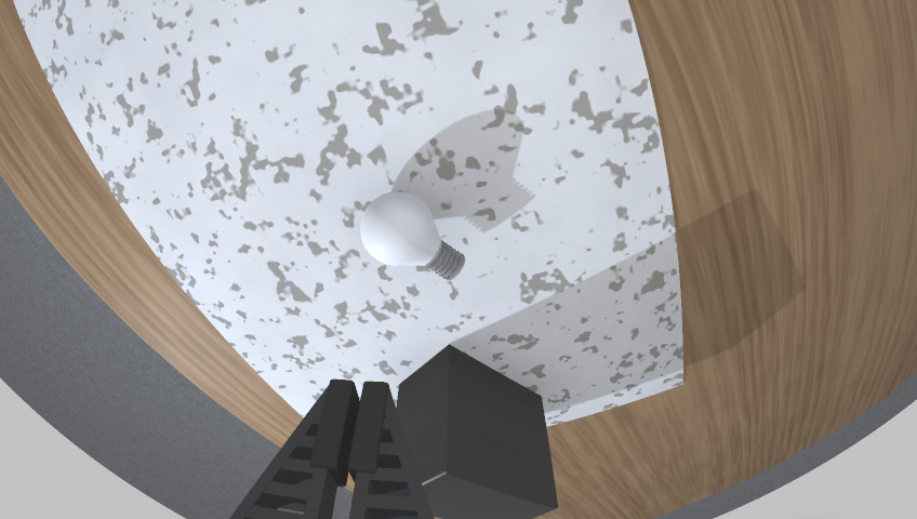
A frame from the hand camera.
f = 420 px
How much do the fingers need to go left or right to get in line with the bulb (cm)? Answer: right: 0.7
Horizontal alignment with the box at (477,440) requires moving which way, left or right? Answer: right
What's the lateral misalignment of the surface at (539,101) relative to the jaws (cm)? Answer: right: 5.9
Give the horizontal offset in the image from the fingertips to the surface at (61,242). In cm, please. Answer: left: 24.6
